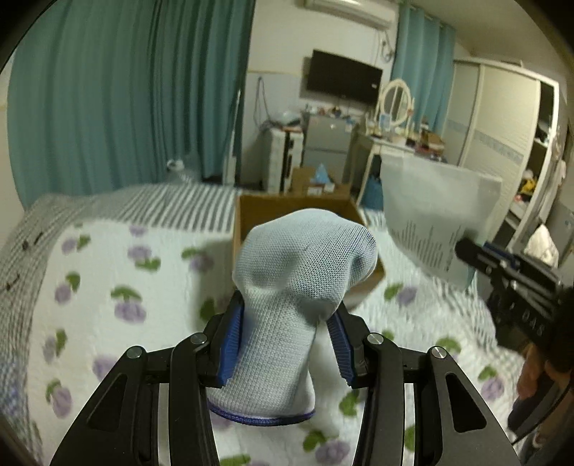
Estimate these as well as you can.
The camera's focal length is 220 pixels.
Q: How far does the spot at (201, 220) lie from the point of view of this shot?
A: around 0.463 m
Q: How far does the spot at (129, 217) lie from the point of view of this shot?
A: around 0.417 m
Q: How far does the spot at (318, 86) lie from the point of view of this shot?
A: around 1.658 m
